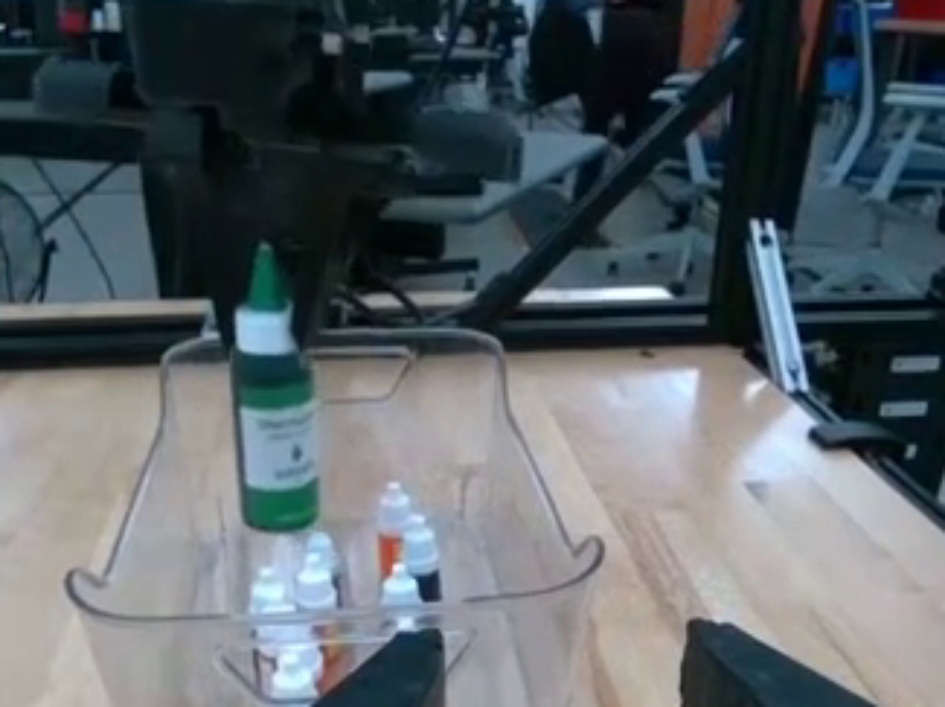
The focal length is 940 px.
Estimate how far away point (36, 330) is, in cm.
75.9
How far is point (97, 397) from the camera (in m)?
0.676
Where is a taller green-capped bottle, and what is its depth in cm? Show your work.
Position in the image: (271, 373)
Edge pixels: (265, 245), (282, 530)
Size in the image = sqrt((282 - 265)**2 + (530 - 245)**2) = 286 px
Actual size ~ 11.6 cm
Depth = focal length * actual size / size in the image = 940 * 11.6 / 286 = 38.1 cm
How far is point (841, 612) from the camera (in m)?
0.448
